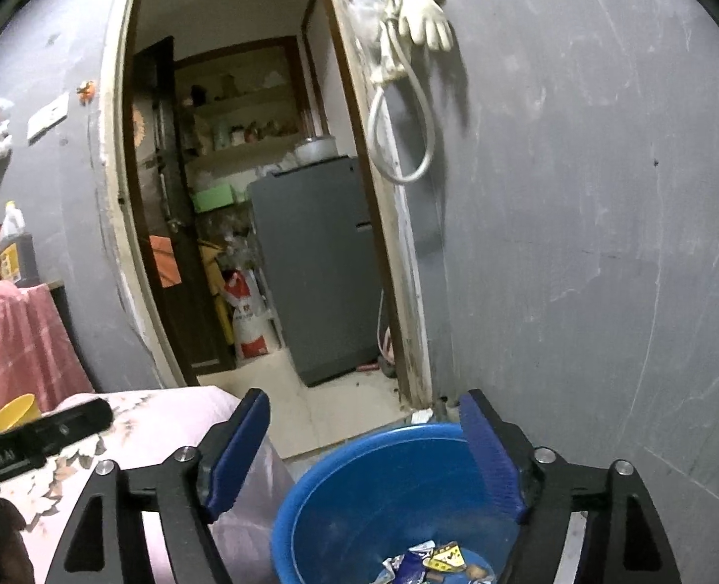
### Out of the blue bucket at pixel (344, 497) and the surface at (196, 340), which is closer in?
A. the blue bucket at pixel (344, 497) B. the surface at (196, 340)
A

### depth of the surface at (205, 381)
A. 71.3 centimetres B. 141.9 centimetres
B

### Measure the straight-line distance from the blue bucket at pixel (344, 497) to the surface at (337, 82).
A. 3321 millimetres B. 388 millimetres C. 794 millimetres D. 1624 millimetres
D

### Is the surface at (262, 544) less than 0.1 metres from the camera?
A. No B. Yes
A

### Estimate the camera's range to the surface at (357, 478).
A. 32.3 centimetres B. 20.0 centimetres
A

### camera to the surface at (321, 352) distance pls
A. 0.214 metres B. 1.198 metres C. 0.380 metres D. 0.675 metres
B

